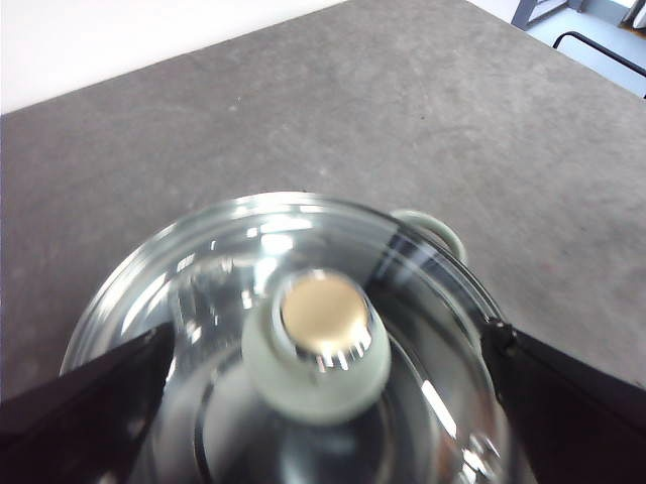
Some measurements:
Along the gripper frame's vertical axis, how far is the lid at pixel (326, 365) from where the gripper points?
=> It's 48 millimeters down in the gripper's frame.
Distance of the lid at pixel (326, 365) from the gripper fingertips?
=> That's about 71 millimeters.
